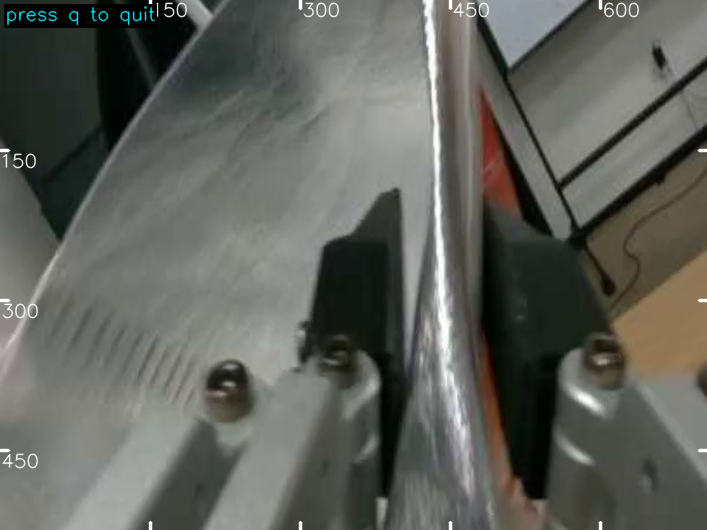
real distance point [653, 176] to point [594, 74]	0.5 metres
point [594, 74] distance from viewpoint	2.4 metres
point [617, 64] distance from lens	2.4 metres
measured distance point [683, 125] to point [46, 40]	2.5 metres
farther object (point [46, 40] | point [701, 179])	point [701, 179]
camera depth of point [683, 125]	2.4 metres
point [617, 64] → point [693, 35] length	0.3 metres
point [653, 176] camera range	2.5 metres
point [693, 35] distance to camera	2.3 metres
